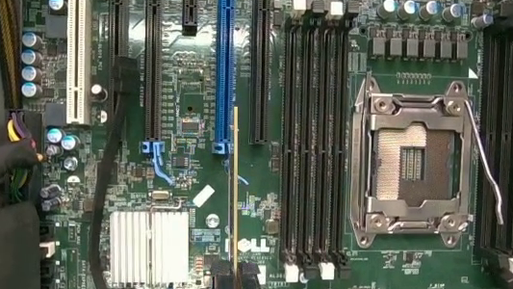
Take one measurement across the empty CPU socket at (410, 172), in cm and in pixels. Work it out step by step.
Physical size ≈ 8.3 cm
Opposite edges: (410, 233), (412, 95)
Size in pixels = √((412 − 410)² + (233 − 95)²) = 138 px
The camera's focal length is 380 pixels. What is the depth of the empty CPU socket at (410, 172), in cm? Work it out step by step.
Depth = focal length × physical size ÷ size in pixels = 380 × 8.3 ÷ 138 = 22.9 cm
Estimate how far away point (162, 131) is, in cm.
22.0
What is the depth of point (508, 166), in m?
0.232
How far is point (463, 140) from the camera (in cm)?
22.7
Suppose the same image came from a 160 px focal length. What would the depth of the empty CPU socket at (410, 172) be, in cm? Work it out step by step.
Depth = focal length × physical size ÷ size in pixels = 160 × 8.3 ÷ 138 = 9.6 cm
